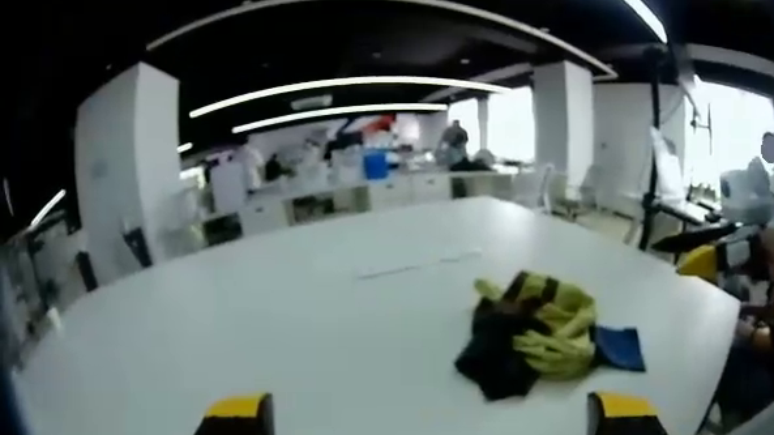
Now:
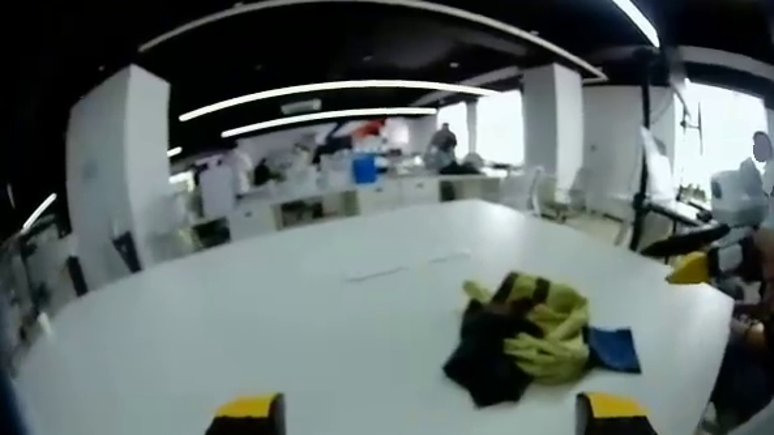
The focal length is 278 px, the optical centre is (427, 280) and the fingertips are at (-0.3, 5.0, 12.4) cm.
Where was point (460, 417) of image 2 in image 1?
[468, 413]
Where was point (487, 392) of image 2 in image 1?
[497, 388]
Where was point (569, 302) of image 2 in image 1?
[576, 301]
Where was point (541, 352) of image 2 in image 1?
[548, 349]
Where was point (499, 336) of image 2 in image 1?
[509, 334]
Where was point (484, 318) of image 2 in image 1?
[495, 317]
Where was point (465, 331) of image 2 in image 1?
[476, 327]
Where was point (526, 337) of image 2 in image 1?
[534, 334]
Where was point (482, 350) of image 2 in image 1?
[492, 349]
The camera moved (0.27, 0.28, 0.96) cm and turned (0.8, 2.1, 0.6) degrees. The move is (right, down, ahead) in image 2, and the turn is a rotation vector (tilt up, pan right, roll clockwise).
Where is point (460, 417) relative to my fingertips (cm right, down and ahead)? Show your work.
Match in image 1: (468, 413)
Lens distortion: small
With the camera's turn undone = (468, 413) rotated by (-0.8, -2.1, -0.6) degrees = (459, 417)
Shift in x = 459 − 460 = -1 px, too small to triangulate
Estimated depth ≈ 24.8 cm
Right of the camera ≈ 3.2 cm
Down from the camera ≈ 13.4 cm
From the fingertips = (right, down, depth) − fingertips = (3.2, 13.4, 24.8) − (-0.3, 5.0, 12.4) = (3.5, 8.4, 12.4) cm
If I closed now, would that point be between the fingertips? no
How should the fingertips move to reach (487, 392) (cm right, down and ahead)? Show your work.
Match in image 1: (497, 388)
Lens distortion: small
With the camera's turn undone = (497, 388) rotated by (-0.8, -2.1, -0.6) degrees = (488, 391)
Shift in x = 488 − 487 = 1 px, too small to triangulate
Estimated depth ≈ 27.1 cm
Right of the camera ≈ 6.3 cm
Down from the camera ≈ 11.8 cm
From the fingertips = (right, down, depth) − fingertips = (6.3, 11.8, 27.1) − (-0.3, 5.0, 12.4) = (6.6, 6.8, 14.7) cm
If I closed now, would that point be between the fingertips? no
